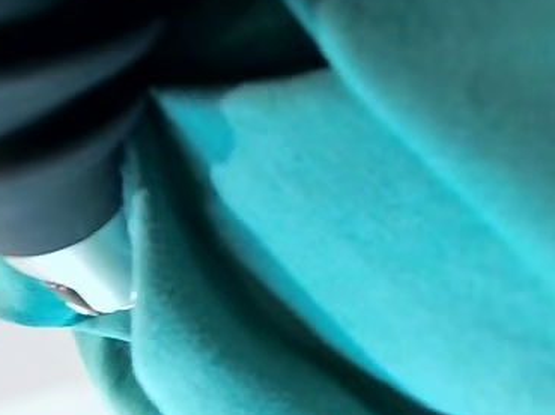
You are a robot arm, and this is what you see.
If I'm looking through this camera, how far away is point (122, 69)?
6.6 centimetres.
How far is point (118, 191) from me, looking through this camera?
8.1 centimetres.
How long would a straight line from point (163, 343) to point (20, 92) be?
4.2 centimetres.
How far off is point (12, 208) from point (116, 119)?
2.4 centimetres.
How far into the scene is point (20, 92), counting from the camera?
5.9 centimetres.
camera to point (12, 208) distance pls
7.4 centimetres.
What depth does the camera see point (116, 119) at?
6.9 centimetres.
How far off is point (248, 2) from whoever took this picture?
6.3 centimetres.
